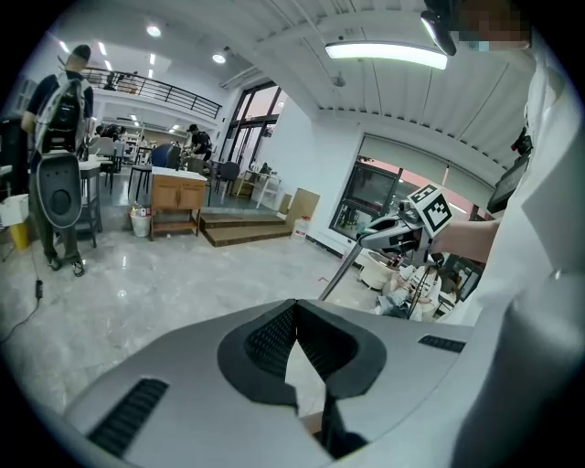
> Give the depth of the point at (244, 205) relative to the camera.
2.69 m.
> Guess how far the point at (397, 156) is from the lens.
The camera is 2.04 m from the point at (397, 156).
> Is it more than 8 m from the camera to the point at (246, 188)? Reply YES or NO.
NO
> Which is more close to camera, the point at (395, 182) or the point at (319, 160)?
The point at (395, 182) is nearer.
